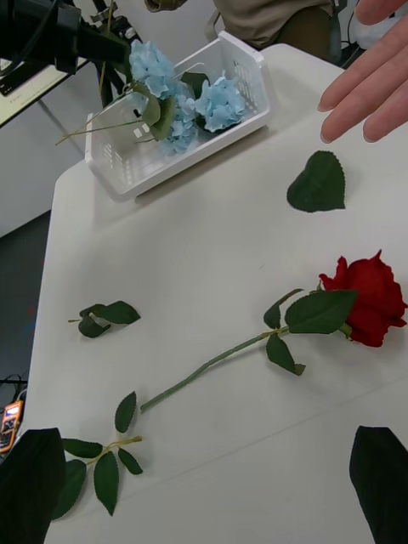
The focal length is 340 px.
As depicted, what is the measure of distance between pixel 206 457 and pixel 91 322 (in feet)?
0.845

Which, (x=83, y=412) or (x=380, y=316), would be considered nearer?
(x=380, y=316)

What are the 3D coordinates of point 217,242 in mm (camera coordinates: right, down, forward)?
(27, -47, 515)

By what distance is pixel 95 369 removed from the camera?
18.34 inches

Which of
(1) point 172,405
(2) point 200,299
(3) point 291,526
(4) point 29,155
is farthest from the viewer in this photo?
(4) point 29,155

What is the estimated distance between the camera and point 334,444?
292mm

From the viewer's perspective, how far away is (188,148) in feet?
2.329

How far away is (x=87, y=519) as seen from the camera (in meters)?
0.345

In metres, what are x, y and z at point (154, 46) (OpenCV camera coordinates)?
(-0.093, -0.464, 0.675)

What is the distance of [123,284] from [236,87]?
512mm

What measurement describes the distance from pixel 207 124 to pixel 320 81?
248mm

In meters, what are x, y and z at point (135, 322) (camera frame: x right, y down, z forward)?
(-0.093, 0.072, 0.486)

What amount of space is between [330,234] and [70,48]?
387 mm

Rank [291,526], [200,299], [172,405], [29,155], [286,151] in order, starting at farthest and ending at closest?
1. [29,155]
2. [286,151]
3. [200,299]
4. [172,405]
5. [291,526]

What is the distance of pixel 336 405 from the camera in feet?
1.018

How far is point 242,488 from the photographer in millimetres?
302

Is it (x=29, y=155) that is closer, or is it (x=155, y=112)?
(x=155, y=112)

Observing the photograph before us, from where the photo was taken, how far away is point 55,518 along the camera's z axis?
0.359 m

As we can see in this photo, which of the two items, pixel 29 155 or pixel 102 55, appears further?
pixel 29 155

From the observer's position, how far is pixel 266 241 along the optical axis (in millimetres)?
472

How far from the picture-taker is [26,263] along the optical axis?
2.514 meters

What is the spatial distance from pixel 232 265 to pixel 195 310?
0.082 m

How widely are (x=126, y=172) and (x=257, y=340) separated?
1.784 ft
